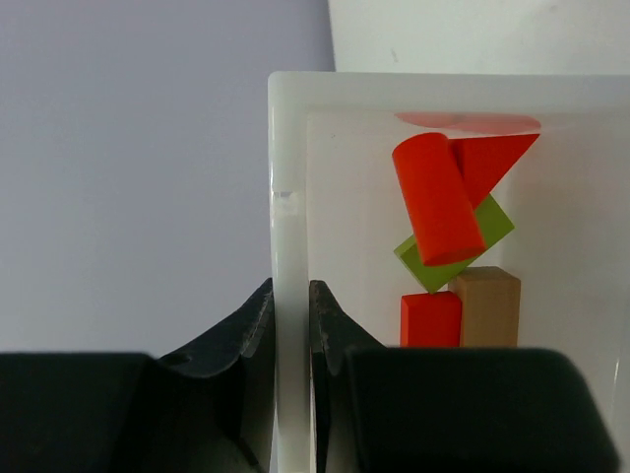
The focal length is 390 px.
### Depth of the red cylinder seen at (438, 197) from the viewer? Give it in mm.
144 mm.

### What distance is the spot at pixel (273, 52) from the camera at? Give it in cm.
54.8 cm.

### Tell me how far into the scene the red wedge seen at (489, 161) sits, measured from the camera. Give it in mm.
152 mm.

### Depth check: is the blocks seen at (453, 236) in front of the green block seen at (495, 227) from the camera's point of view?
Yep.

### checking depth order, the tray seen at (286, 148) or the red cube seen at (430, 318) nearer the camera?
The tray.

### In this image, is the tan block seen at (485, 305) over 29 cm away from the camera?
Nope.

